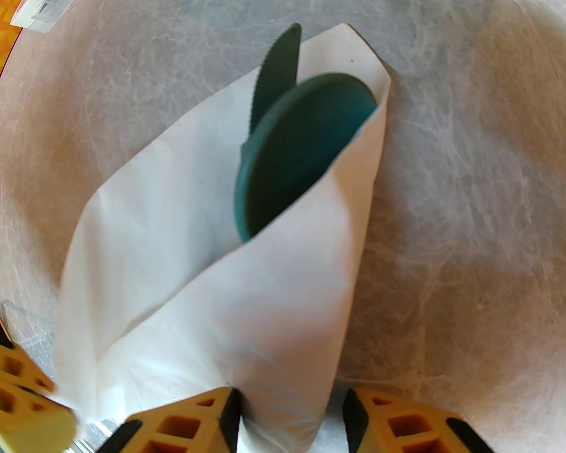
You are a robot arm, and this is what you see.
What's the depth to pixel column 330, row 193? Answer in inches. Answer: 2.7 inches
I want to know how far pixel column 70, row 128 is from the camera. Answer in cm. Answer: 11.6 centimetres
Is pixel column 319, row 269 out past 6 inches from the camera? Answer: no
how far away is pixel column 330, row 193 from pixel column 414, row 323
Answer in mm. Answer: 47 millimetres
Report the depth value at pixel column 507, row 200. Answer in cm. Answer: 6.8 centimetres
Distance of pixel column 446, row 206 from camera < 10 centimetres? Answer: yes
